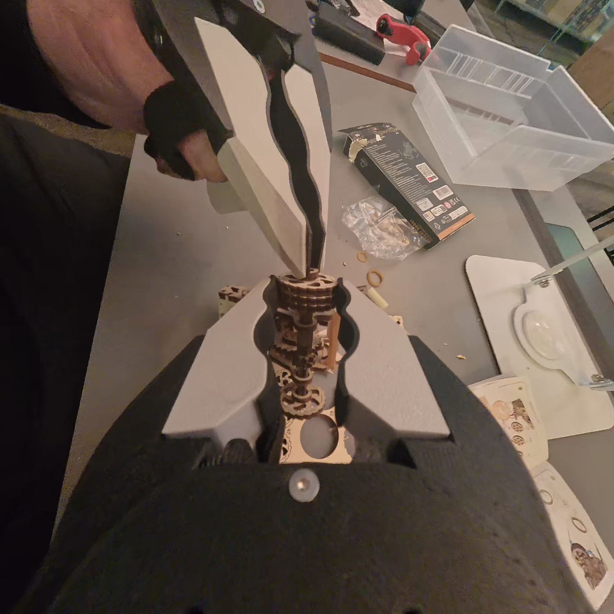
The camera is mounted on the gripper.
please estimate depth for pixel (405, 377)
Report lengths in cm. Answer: Looks like 7.7 cm.
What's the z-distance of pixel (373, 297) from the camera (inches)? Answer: Roughly 10.7 in.
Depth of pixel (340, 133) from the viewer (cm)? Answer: Roughly 37.0 cm.
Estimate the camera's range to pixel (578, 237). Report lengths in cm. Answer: Somewhere near 46.7 cm.
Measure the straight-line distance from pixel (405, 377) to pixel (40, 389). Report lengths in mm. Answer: Looks like 224 mm.
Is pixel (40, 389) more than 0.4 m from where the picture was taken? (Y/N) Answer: N
